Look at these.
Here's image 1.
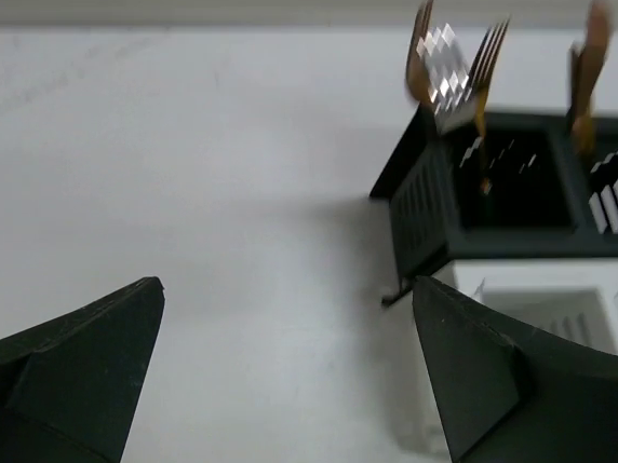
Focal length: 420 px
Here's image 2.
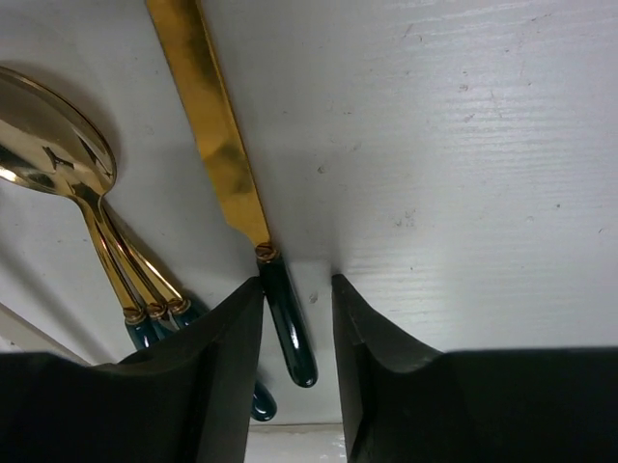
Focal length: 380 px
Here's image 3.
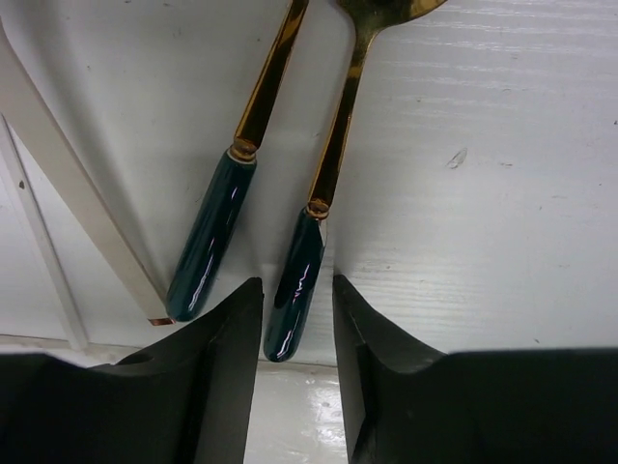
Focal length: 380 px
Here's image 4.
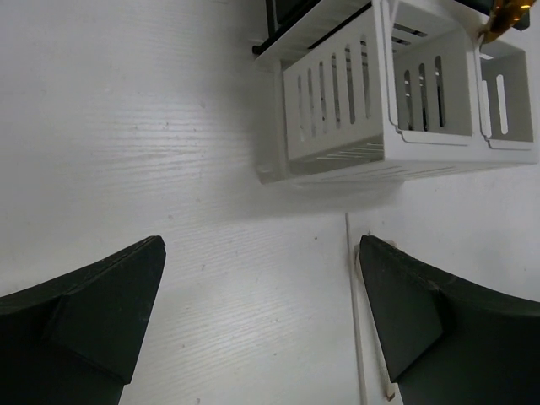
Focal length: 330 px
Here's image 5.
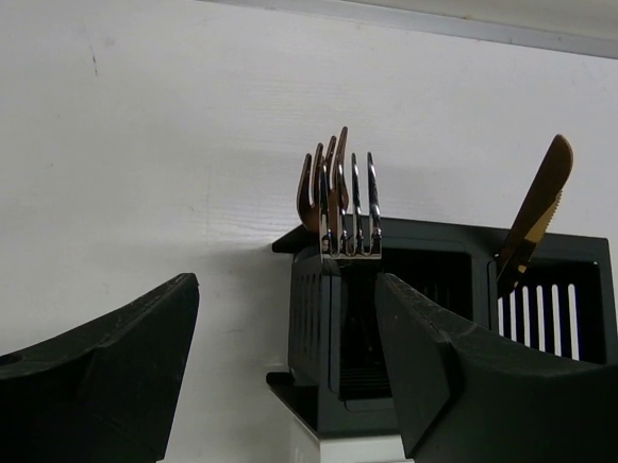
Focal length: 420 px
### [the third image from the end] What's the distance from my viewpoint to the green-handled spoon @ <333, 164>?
11.5 centimeters, roughly.

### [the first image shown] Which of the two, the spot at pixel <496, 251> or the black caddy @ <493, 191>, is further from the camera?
The black caddy @ <493, 191> is farther.

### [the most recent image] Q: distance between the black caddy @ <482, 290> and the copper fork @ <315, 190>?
That's roughly 11.7 centimeters.

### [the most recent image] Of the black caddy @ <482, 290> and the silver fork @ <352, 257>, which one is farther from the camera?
The black caddy is further.

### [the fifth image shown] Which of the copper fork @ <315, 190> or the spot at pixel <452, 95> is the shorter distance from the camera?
Should be the copper fork @ <315, 190>.

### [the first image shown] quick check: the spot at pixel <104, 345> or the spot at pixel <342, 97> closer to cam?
The spot at pixel <104, 345> is closest.

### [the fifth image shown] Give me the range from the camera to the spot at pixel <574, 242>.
About 25.3 centimeters from the camera.

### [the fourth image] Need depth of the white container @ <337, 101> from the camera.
The white container @ <337, 101> sits about 22.3 centimeters away.

